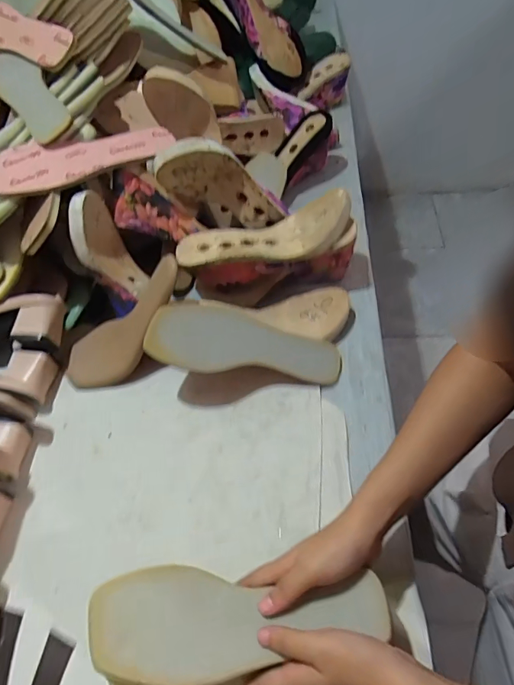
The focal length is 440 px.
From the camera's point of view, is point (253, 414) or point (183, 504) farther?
point (253, 414)

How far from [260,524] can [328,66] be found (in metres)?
0.82

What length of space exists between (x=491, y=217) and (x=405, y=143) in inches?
16.65

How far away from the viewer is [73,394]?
591mm

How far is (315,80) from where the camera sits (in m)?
0.84

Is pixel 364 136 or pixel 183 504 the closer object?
pixel 183 504

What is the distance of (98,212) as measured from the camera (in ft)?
1.87

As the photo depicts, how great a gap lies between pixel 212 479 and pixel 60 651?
8.71 inches

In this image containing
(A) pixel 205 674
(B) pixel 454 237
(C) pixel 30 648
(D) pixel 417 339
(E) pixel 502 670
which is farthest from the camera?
(B) pixel 454 237

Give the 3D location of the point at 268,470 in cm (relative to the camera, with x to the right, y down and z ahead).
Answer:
(1.4, 15.1, 52.1)

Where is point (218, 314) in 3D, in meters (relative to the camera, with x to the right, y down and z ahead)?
(-0.048, -0.035, 0.550)

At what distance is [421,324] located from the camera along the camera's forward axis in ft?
4.75

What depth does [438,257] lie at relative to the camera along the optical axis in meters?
1.55

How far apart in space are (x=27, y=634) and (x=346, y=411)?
415 millimetres

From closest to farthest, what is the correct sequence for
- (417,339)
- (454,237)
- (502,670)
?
(502,670) < (417,339) < (454,237)

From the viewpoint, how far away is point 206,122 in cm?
65.5

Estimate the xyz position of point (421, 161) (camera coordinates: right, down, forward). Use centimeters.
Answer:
(60.7, -66.9, 162.7)

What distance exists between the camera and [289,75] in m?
0.84

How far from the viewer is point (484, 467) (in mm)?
497

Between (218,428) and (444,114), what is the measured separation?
1.54 meters

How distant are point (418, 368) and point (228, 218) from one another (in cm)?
91.5

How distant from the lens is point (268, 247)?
58.4cm

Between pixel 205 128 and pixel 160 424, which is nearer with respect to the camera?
pixel 160 424
